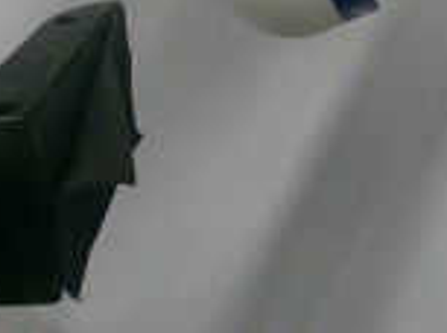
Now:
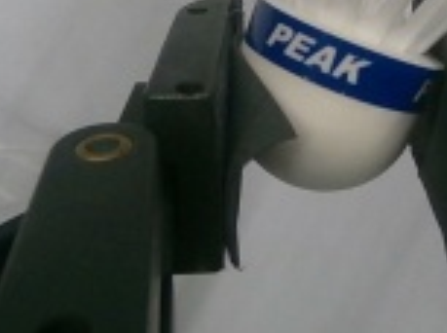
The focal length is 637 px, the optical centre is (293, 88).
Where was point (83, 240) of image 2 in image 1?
on the gripper
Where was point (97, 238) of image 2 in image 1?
on the gripper
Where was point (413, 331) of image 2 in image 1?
out of view
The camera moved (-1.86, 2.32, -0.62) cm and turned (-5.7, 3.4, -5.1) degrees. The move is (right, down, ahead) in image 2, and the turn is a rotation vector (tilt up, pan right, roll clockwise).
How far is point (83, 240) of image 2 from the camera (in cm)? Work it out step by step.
Same point in image 1: it moves with the camera, so can't triangulate
Depth: about 6.3 cm
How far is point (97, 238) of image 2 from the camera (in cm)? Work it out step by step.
Same point in image 1: it moves with the camera, so can't triangulate
Depth: about 6.3 cm
